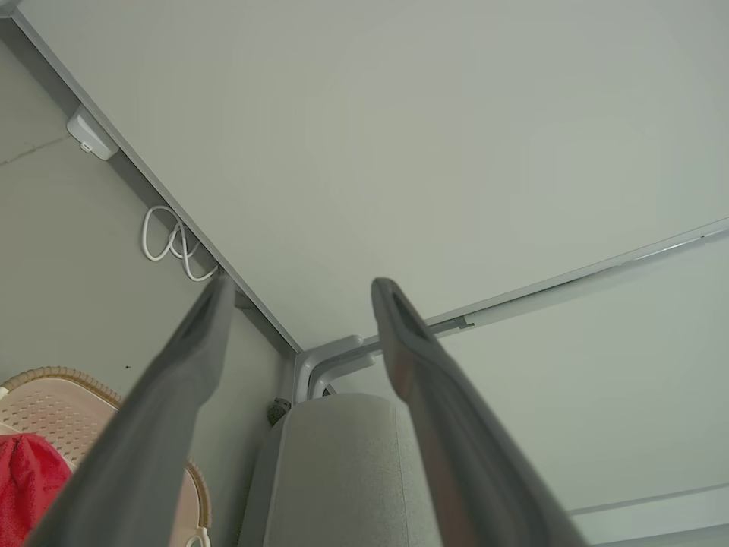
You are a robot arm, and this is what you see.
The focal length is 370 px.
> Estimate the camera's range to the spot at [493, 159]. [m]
approx. 0.680 m
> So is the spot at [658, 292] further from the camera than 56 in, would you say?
no
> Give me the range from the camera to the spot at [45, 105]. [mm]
approx. 570 mm
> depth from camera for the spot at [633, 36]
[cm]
approx. 57.2 cm
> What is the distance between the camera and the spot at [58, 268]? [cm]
approx. 50.3 cm
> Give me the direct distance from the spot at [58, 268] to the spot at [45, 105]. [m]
approx. 0.318 m
